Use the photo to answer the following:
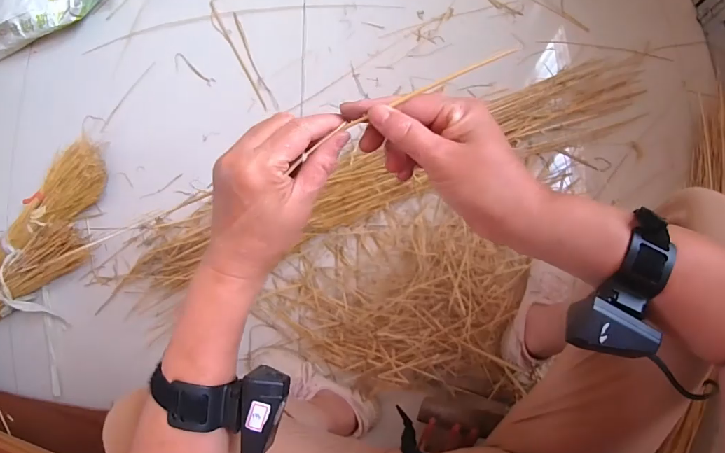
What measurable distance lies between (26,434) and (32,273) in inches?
16.40

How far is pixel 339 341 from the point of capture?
0.693m

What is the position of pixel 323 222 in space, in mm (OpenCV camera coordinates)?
(-65, -6, 717)

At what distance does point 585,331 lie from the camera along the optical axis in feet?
0.807

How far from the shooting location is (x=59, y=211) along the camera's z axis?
74.0 cm

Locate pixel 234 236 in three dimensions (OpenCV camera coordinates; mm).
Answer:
(-82, 6, 269)

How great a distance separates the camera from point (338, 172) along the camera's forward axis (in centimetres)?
69.4

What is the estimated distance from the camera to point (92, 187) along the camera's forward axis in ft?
2.453

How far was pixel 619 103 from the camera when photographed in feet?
2.293

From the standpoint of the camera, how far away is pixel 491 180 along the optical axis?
0.251 m

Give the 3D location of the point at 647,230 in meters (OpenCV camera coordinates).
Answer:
(0.183, 0.001, 0.233)

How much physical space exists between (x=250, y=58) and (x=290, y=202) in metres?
0.610

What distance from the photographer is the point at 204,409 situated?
0.268m

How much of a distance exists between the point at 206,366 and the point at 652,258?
0.306 m

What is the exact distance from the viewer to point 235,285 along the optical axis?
0.283m
